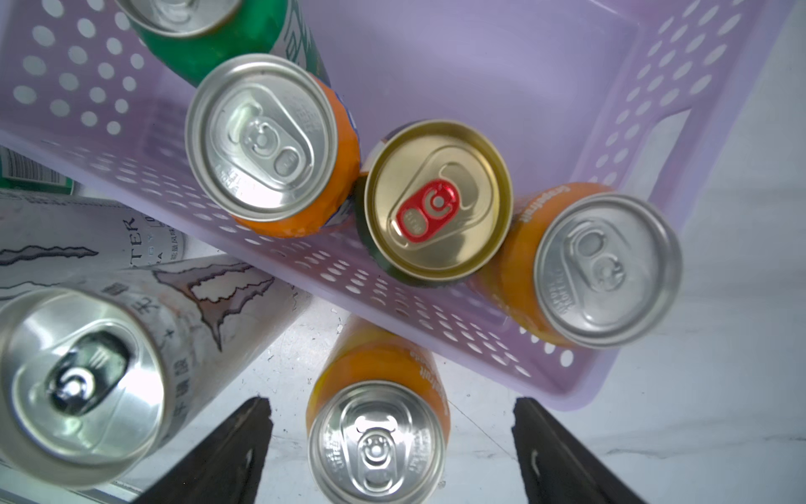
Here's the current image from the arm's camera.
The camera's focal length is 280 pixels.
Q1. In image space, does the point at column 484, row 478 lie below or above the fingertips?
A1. below

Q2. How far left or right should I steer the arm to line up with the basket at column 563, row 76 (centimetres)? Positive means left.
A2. -12.3

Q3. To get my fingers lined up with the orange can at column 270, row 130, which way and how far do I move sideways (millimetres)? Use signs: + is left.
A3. +44

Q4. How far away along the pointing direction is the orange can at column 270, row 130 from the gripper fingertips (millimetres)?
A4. 44

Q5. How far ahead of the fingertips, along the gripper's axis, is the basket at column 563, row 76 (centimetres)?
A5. 17.4

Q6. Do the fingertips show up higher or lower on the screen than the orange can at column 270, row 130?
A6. lower

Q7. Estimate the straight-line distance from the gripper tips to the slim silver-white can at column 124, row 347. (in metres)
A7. 0.081

